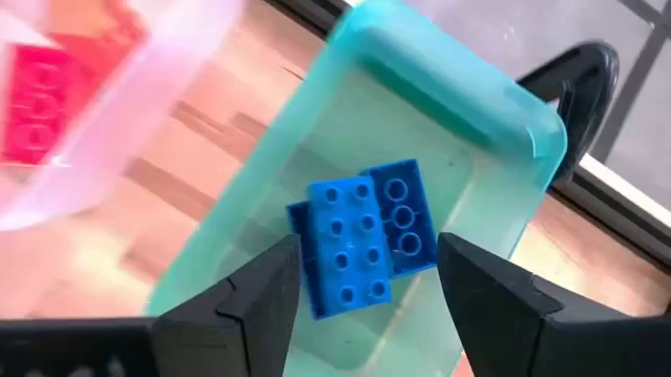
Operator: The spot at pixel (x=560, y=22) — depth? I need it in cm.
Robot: 125.4 cm
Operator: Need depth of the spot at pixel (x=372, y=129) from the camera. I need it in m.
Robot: 0.222 m
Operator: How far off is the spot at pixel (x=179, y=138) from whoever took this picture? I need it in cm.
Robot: 20.7 cm
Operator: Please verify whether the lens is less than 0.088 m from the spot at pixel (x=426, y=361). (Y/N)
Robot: N
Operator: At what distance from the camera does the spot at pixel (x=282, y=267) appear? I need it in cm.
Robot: 8.2 cm
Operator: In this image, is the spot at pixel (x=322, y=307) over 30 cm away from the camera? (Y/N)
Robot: N
